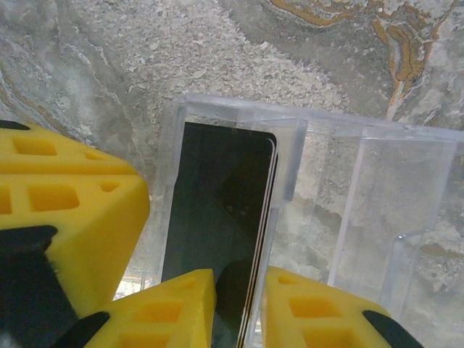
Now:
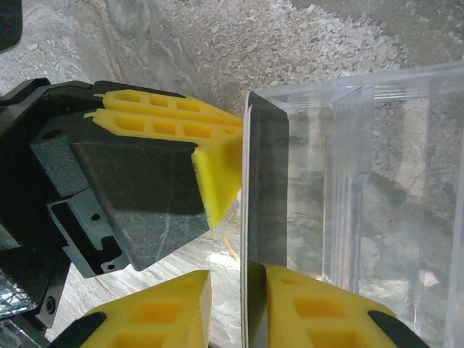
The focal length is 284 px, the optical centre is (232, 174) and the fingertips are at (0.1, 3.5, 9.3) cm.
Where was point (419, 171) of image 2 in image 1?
[359, 204]
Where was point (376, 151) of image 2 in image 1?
[320, 186]
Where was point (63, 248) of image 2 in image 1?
out of view
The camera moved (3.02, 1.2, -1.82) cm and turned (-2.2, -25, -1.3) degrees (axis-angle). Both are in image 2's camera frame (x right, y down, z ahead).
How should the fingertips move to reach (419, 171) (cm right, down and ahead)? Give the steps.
Match in image 1: (359, 204)
Lens distortion: small
Without the rotation = (359, 204) rotated by (2.2, 25, 1.3) degrees = (557, 208)
Parallax in x = 557 - 419 = 138 px
Pixels from centre = 557 - 232 = 325 px
Depth = (focal length * move right - pixels from centre * move ahead) / parallax = (284 * 3.02 - 325 * (-1.82)) / 138 = (857.68 - (-591.5)) / 138 = 1449.18 / 138 = 10.5 cm
Right of the camera = (x - centre x) * depth / focal length = (419 - 232) * 10.5 / 284 = 6.9 cm
Down from the camera = (y - centre y) * depth / focal length = (171 - 174) * 10.5 / 284 = -0.1 cm
From the fingertips = (right, down, depth) - fingertips = (6.9, -0.1, 10.5) - (0.1, 3.5, 9.3) = (6.8, -3.6, 1.2) cm
Would the fingertips close on that exact spot? no
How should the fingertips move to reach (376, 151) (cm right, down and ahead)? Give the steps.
Match in image 1: (320, 186)
Lens distortion: small
Without the rotation = (320, 186) rotated by (2.2, 25, 1.3) degrees = (489, 181)
Parallax in x = 489 - 376 = 113 px
Pixels from centre = 489 - 232 = 257 px
Depth = (focal length * move right - pixels from centre * move ahead) / parallax = (284 * 3.02 - 257 * (-1.82)) / 113 = (857.68 - (-467.74)) / 113 = 1325.42 / 113 = 11.7 cm
Right of the camera = (x - centre x) * depth / focal length = (376 - 232) * 11.7 / 284 = 5.9 cm
Down from the camera = (y - centre y) * depth / focal length = (151 - 174) * 11.7 / 284 = -0.9 cm
From the fingertips = (right, down, depth) - fingertips = (5.9, -0.9, 11.7) - (0.1, 3.5, 9.3) = (5.8, -4.4, 2.4) cm
Would the fingertips close on that exact spot? no
